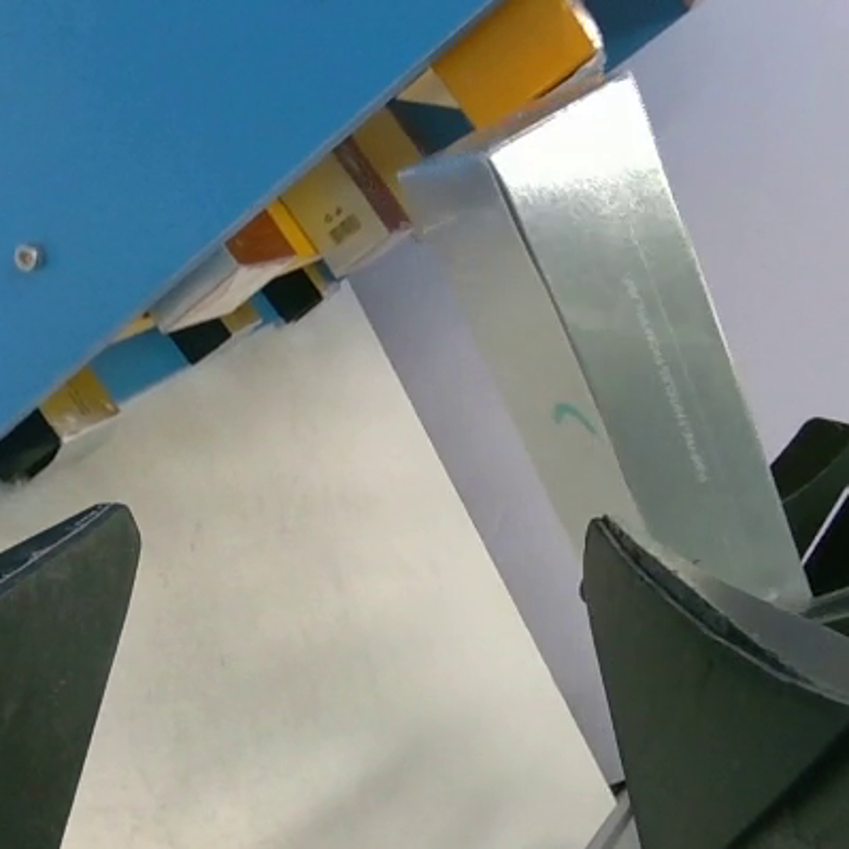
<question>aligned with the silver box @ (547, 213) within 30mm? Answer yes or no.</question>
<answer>no</answer>
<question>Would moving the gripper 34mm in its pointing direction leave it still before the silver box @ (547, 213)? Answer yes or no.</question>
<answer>yes</answer>
